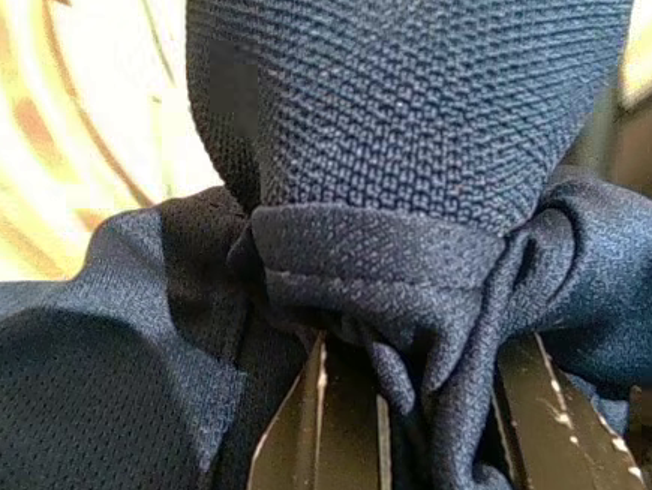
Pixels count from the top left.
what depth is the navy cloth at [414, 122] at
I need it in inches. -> The depth is 3.2 inches.
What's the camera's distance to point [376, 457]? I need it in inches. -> It's roughly 2.8 inches from the lens.
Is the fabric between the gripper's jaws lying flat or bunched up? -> Bunched up
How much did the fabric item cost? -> The photo can't show what the fabric item cost.
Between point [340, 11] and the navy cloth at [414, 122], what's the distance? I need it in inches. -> approx 0.7 inches
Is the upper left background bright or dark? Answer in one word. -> Bright
